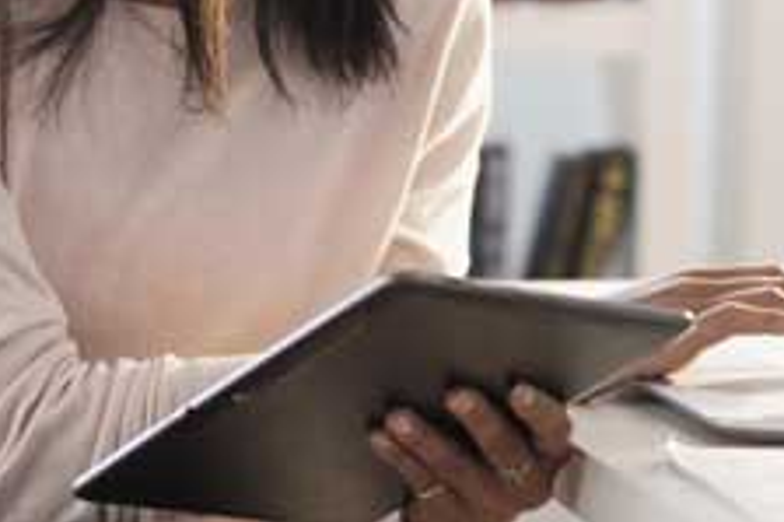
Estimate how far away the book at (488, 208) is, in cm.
306.8
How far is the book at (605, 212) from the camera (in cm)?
304.7
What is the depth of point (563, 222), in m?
3.06
